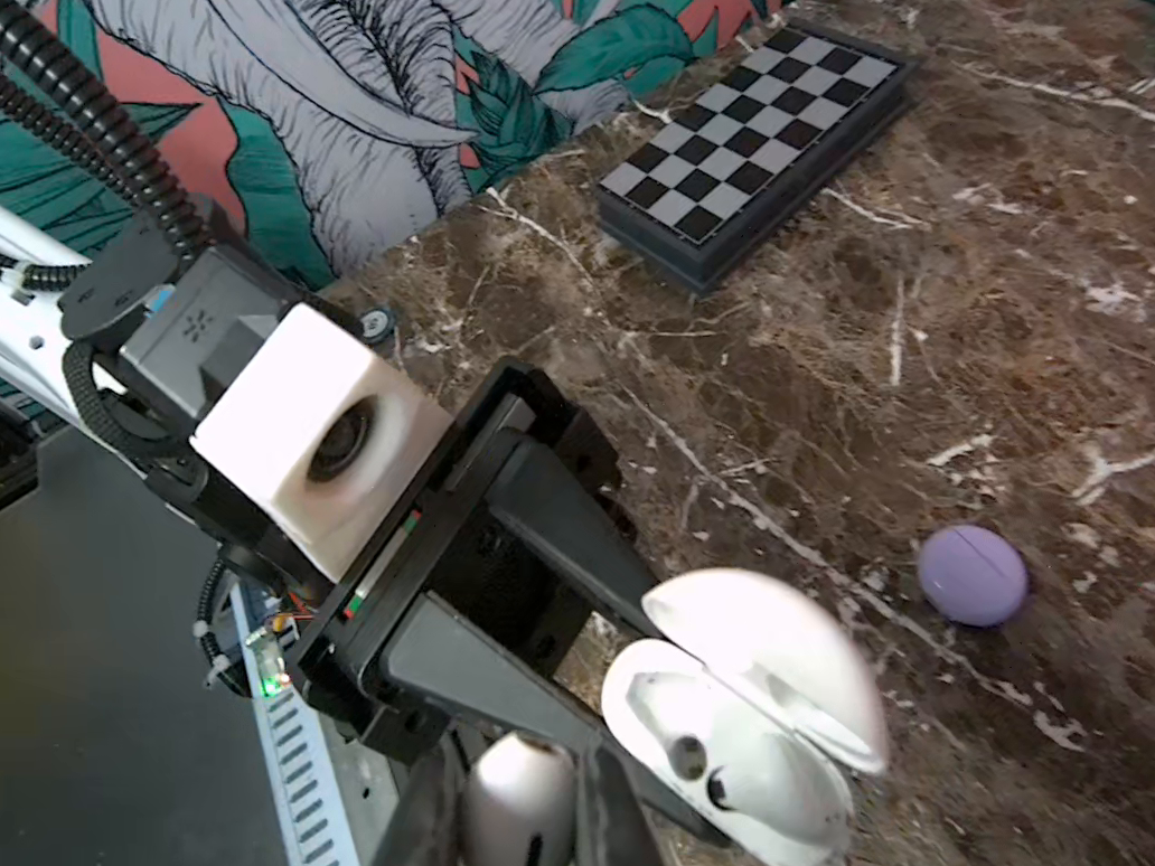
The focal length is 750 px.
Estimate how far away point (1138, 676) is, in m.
0.37
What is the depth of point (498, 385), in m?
0.22
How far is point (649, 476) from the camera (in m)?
0.50
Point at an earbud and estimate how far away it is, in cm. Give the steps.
Location: (520, 790)
Edge pixels: (461, 812), (574, 819)
Size in the image = sqrt((574 - 461)**2 + (819 - 812)**2) = 113 px
Actual size ~ 1.2 cm
Distance = focal length * actual size / size in the image = 750 * 1.2 / 113 = 8.0 cm
